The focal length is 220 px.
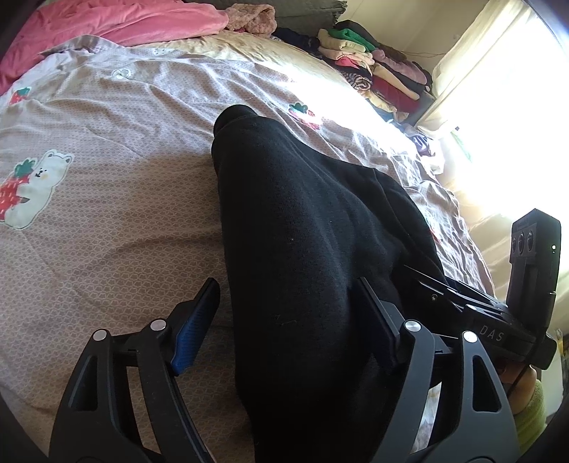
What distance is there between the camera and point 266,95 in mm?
323

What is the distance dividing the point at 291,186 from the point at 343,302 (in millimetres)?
63

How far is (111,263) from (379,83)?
1.82 meters

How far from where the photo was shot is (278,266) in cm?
8.7

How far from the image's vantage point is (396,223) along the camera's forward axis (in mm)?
165

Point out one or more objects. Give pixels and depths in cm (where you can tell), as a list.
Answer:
- bright window (498, 88)
- black garment (303, 249): 9.4 cm
- patterned bedsheet (106, 231): 11.2 cm

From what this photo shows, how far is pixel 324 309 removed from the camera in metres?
0.08

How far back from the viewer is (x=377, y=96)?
1338mm

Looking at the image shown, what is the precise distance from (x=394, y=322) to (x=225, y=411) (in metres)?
0.10

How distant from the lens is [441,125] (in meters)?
1.25

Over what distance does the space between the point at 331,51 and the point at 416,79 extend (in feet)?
2.50

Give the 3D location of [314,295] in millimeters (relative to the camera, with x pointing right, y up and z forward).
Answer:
(12, -27, 85)

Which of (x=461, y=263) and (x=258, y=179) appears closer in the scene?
(x=258, y=179)

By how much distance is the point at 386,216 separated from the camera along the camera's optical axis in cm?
16.9

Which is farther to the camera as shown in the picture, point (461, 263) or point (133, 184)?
point (461, 263)

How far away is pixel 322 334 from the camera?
7.7 centimetres

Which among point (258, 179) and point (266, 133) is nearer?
point (258, 179)

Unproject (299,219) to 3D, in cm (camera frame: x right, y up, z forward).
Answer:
(0.7, 0.3, 10.1)
